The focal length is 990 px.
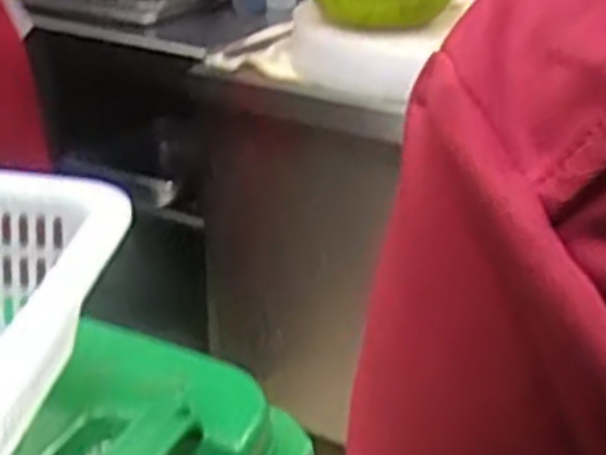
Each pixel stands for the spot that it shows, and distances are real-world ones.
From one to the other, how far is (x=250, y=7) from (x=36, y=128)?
0.568 meters

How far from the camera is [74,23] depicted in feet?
5.790

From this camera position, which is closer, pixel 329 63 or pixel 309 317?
pixel 329 63

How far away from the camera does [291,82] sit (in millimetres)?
1629

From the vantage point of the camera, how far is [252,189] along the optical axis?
1.586 meters

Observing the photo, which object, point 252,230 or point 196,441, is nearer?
point 196,441

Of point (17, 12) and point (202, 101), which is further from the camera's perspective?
point (17, 12)

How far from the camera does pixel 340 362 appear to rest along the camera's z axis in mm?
1856

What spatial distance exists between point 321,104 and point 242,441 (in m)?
1.068

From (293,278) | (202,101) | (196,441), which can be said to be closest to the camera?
(196,441)

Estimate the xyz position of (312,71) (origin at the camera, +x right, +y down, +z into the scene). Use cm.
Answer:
(1.6, -24.8, 159.9)

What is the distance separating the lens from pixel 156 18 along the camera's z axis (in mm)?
1811

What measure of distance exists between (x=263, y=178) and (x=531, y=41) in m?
1.405

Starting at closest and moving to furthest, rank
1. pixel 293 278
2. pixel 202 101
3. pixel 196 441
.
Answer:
pixel 196 441 < pixel 202 101 < pixel 293 278

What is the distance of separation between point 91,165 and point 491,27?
5.922ft

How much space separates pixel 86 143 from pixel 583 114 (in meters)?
1.833

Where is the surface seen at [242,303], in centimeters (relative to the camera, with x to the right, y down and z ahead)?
(-10.3, 12.9, 169.4)

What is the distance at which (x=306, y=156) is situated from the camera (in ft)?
5.252

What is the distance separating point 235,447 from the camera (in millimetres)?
545

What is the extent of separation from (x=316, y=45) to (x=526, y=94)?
140.6 centimetres

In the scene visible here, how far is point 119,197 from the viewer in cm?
55.5

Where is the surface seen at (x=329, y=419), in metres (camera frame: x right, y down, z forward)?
(0.049, 0.357, 1.826)

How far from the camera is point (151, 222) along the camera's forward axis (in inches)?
71.89
